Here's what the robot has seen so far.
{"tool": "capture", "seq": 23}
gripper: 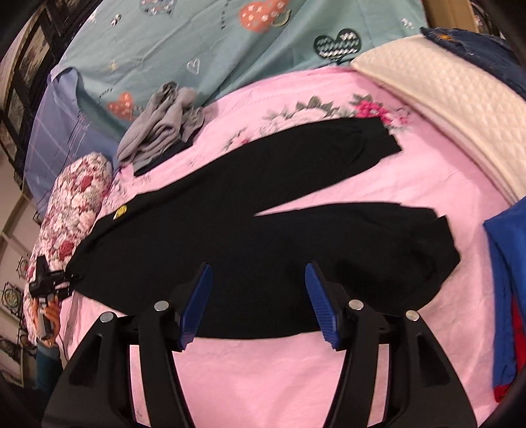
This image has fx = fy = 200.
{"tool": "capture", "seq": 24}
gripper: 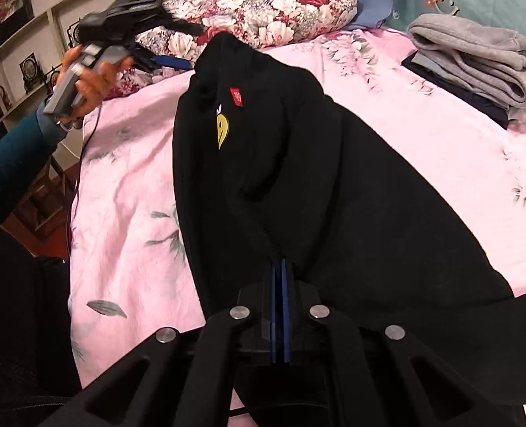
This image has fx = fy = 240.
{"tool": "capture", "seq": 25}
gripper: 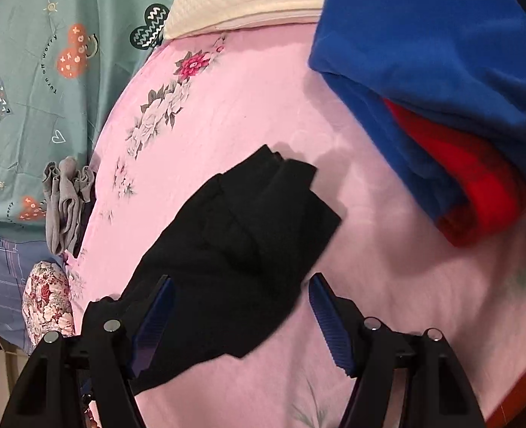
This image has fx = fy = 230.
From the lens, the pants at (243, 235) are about 6.7 inches away.
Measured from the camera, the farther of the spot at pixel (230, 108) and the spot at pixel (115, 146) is the spot at pixel (115, 146).
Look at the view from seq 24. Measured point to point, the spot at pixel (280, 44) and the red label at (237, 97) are 15.4 inches apart.
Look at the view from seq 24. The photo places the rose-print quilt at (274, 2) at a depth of 16.6 inches.
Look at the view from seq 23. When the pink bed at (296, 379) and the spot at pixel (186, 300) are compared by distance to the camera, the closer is the spot at pixel (186, 300).
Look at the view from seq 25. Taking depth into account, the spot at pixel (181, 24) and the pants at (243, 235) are 17.7 inches apart.
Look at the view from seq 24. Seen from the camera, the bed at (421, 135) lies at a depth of 9.8 inches.
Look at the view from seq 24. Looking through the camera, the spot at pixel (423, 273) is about 5.5 inches away.
